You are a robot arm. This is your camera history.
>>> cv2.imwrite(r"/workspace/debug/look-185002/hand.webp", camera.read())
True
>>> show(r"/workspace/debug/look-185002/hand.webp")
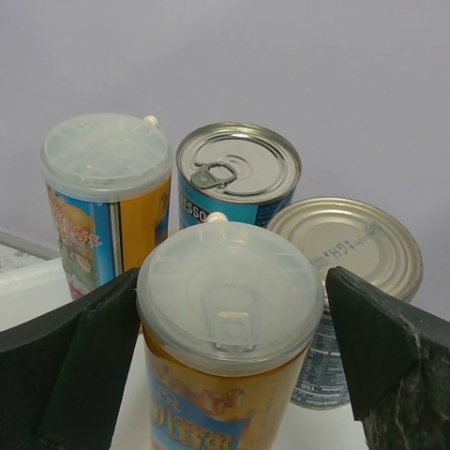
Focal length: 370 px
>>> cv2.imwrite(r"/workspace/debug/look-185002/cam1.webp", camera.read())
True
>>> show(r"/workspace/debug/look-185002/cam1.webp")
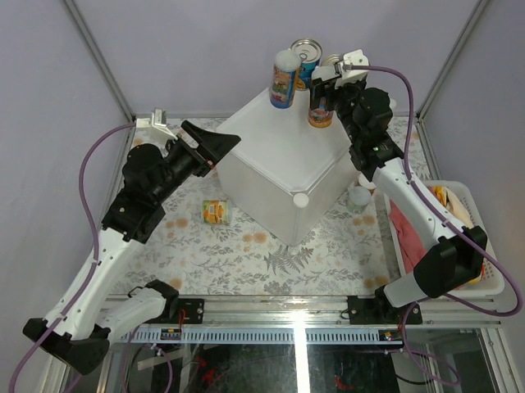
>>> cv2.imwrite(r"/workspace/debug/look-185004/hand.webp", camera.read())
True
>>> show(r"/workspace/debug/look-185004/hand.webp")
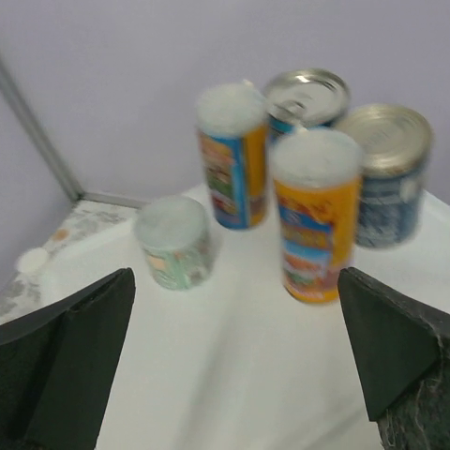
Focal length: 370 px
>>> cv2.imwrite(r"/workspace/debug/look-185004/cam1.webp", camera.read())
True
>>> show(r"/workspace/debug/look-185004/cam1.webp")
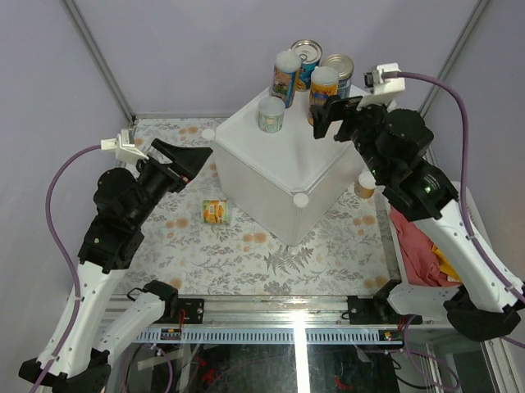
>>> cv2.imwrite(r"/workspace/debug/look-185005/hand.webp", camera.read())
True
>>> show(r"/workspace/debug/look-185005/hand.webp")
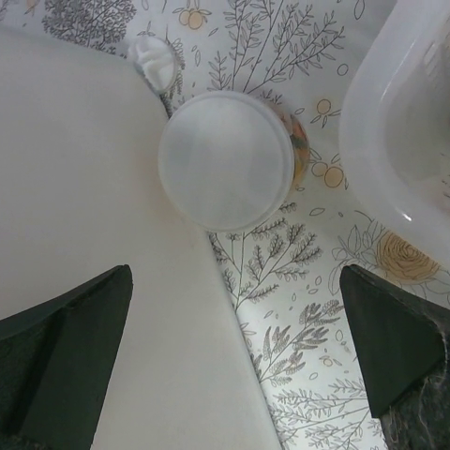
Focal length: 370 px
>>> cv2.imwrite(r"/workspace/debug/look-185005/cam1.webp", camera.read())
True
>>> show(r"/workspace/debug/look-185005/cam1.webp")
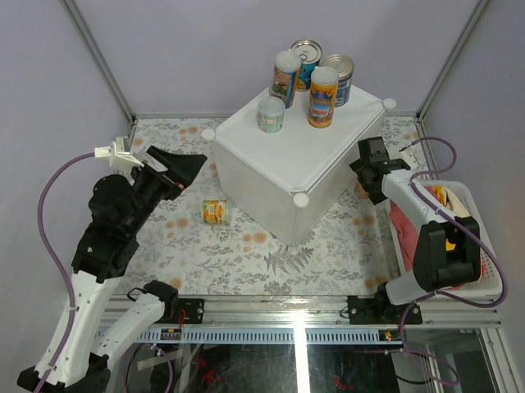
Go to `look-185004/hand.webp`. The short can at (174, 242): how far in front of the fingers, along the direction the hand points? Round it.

0.11m

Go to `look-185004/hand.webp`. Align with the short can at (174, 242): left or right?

left

